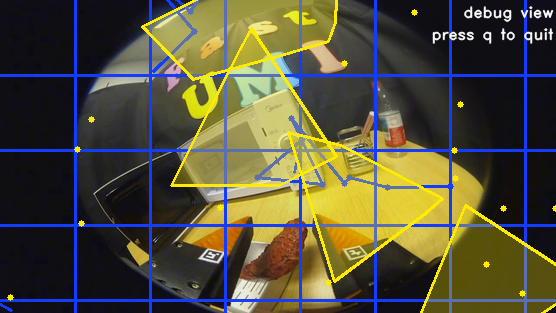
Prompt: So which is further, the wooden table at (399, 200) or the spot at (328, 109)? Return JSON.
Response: {"result": "spot at (328, 109)"}

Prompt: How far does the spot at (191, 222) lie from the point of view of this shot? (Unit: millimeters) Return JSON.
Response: {"result_mm": 334}

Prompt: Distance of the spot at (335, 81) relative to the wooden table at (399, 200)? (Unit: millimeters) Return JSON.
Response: {"result_mm": 669}

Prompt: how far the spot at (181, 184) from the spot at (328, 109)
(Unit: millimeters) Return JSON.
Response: {"result_mm": 713}

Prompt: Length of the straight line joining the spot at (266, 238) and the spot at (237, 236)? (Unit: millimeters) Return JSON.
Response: {"result_mm": 146}

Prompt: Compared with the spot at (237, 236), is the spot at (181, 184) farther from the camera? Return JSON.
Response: {"result": true}

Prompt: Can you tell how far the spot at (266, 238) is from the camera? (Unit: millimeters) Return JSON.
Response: {"result_mm": 218}

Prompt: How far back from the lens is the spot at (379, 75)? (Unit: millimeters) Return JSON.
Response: {"result_mm": 479}

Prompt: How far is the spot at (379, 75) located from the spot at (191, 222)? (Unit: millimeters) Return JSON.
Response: {"result_mm": 1101}

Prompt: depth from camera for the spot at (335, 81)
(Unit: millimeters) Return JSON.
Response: {"result_mm": 567}

